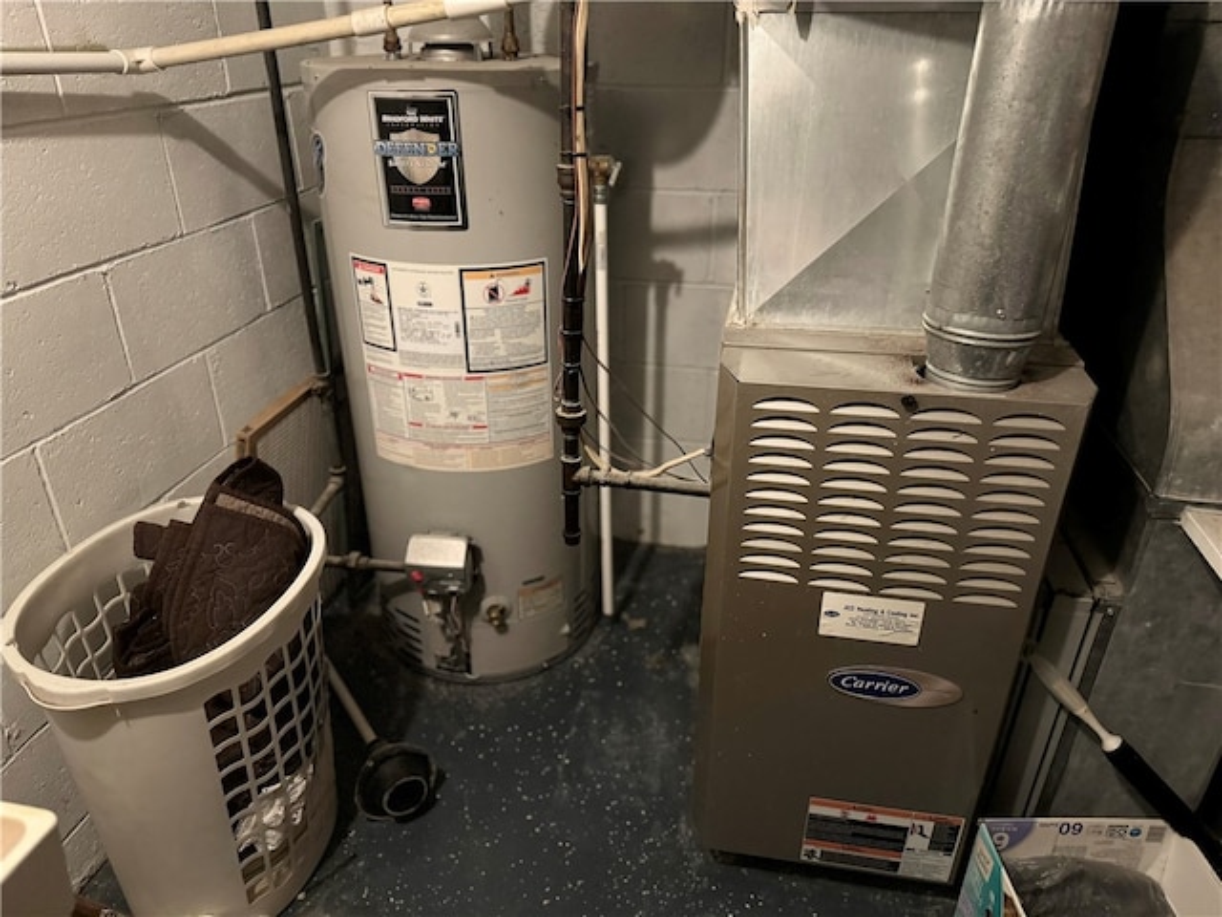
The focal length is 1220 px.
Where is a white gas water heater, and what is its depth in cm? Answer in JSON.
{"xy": [451, 344], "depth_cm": 245.6}
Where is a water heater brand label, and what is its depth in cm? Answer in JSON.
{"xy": [419, 157], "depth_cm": 228.7}
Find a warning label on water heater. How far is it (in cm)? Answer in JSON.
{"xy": [457, 362], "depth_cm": 247.4}
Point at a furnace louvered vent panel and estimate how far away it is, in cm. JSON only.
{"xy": [900, 495], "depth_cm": 197.0}
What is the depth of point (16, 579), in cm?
214.7
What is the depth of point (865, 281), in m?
2.041
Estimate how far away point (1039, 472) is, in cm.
192.1
